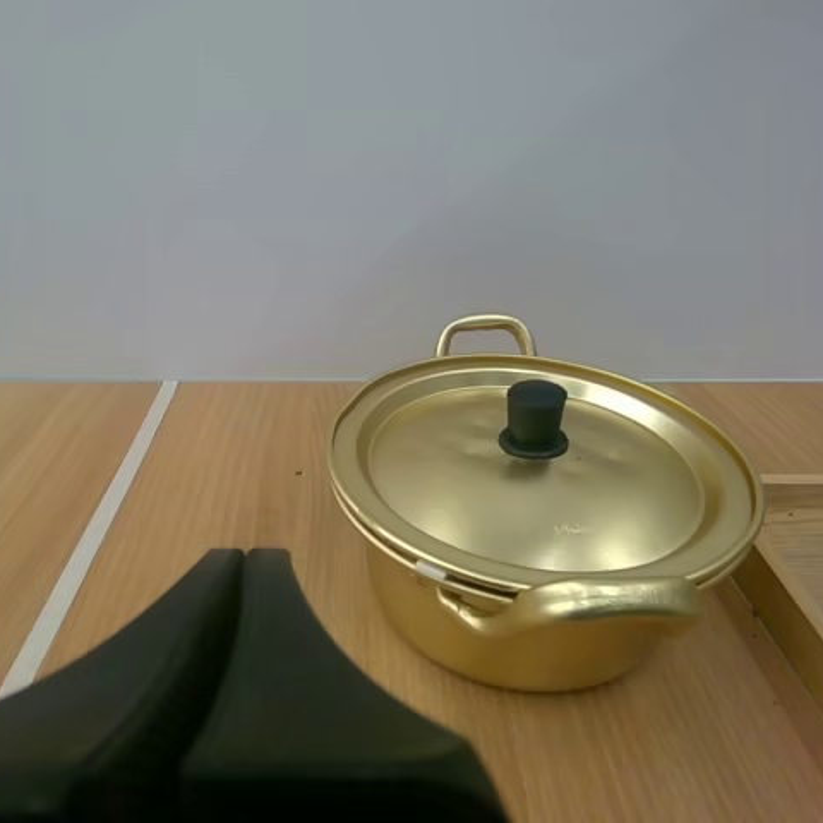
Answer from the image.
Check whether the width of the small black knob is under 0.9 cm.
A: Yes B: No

B

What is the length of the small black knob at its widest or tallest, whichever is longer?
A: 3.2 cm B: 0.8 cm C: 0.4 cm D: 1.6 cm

A

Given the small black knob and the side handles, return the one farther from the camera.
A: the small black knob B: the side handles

A

